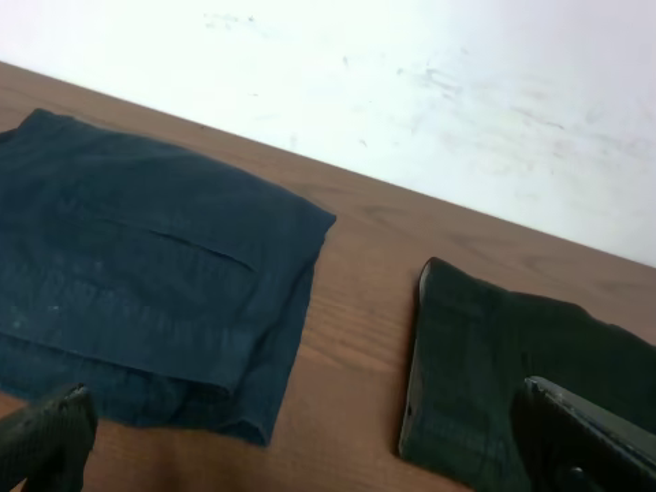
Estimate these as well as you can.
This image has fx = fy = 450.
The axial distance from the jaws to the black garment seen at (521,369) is 0.194 m.
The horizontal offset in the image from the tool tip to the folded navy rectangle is 0.121 m left.
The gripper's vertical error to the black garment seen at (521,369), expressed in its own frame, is 0.162 m down.
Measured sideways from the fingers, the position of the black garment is 0.167 m right.
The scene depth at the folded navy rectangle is 0.260 m.
